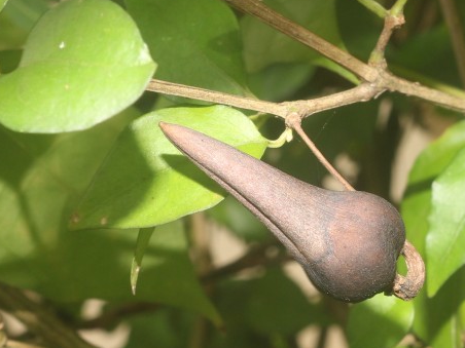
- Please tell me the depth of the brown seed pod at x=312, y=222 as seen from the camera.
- The depth is 11.4 centimeters.
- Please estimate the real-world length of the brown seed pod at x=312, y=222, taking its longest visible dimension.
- About 2.7 centimeters.
